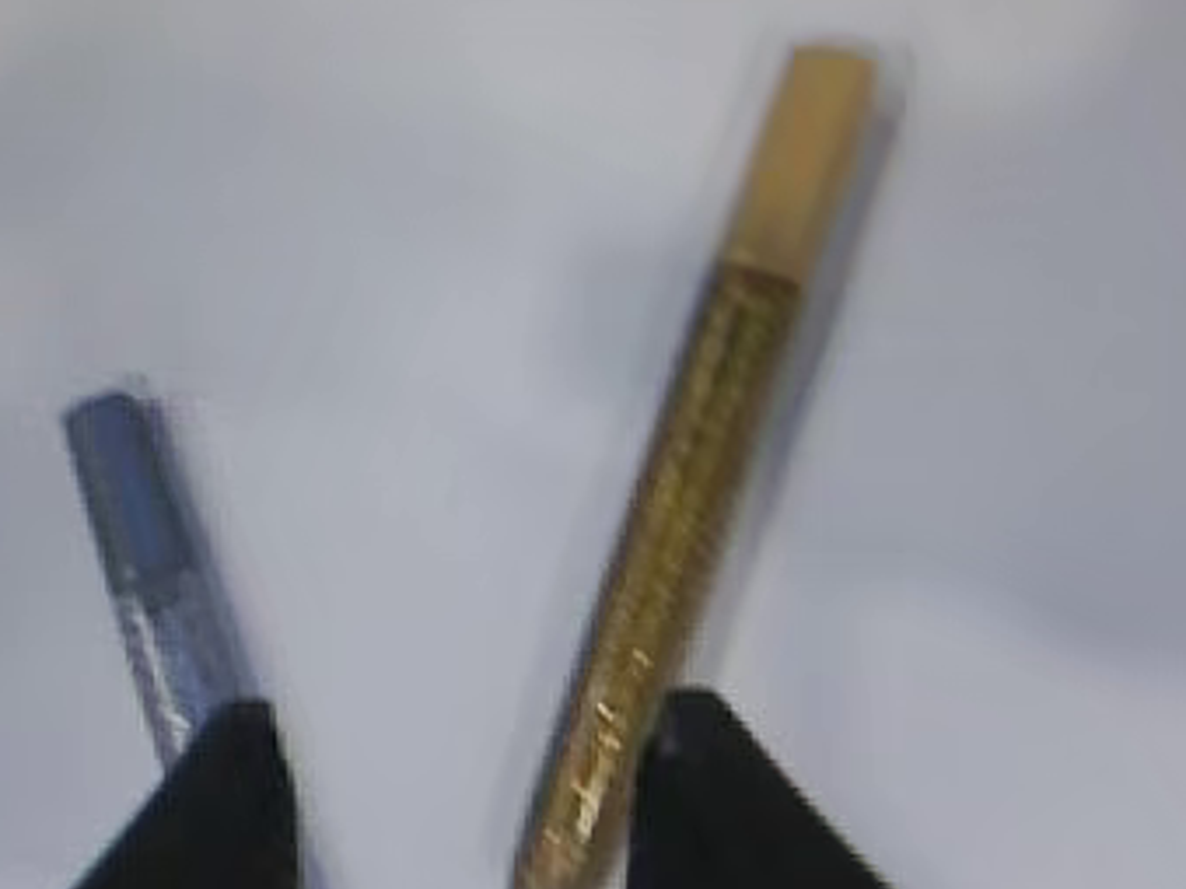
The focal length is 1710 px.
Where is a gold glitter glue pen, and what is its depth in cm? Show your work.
Pixel: (802, 180)
Edge pixels: (640, 473), (736, 507)
Size in the image = √((736 − 640)² + (507 − 473)²) = 102 px
Actual size ≈ 1.4 cm
Depth = focal length × actual size ÷ size in the image = 1710 × 1.4 ÷ 102 = 23.5 cm
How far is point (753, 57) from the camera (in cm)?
24.8
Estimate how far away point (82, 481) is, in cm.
28.0
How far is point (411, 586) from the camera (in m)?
0.262
